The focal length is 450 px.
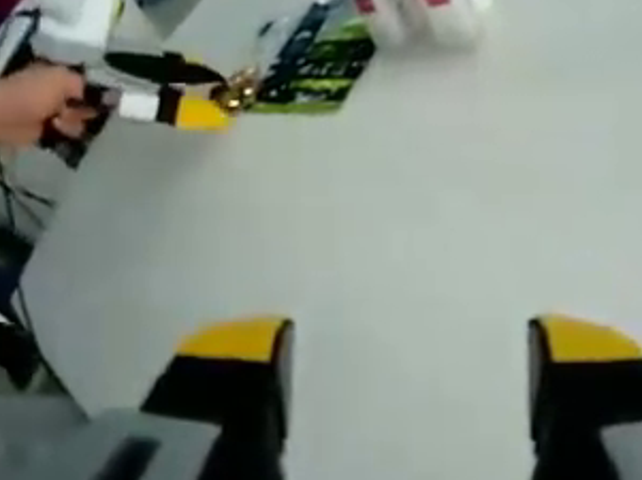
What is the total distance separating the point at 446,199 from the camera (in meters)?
0.229

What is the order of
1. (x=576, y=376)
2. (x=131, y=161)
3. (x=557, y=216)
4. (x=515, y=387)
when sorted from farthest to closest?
(x=131, y=161) → (x=557, y=216) → (x=515, y=387) → (x=576, y=376)

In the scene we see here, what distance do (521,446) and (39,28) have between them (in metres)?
0.397

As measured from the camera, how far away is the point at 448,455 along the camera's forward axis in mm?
172

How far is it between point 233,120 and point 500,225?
26.0 centimetres

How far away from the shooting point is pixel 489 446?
6.46 inches

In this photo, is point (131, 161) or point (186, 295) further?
point (131, 161)

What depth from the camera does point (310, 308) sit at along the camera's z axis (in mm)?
245

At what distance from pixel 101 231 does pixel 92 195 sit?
0.267 ft

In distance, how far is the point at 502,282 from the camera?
19.3cm

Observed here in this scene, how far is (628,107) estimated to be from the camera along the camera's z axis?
18.8 centimetres

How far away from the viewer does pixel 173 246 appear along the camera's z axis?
1.117 feet

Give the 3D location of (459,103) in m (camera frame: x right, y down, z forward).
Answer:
(0.085, -0.082, 0.254)

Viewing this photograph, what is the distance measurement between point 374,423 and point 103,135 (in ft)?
1.736

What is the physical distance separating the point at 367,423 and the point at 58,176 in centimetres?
184.3

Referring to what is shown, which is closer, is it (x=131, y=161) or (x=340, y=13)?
(x=340, y=13)

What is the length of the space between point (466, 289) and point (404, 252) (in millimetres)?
40

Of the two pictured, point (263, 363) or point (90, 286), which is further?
point (90, 286)

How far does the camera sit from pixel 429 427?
0.182 meters

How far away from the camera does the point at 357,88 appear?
31.1 cm

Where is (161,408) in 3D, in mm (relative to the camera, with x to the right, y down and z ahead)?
(-33, 35, 82)

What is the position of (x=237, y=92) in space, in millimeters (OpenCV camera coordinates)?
(-78, -129, 385)

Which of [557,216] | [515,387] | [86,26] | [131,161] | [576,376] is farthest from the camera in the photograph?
[131,161]
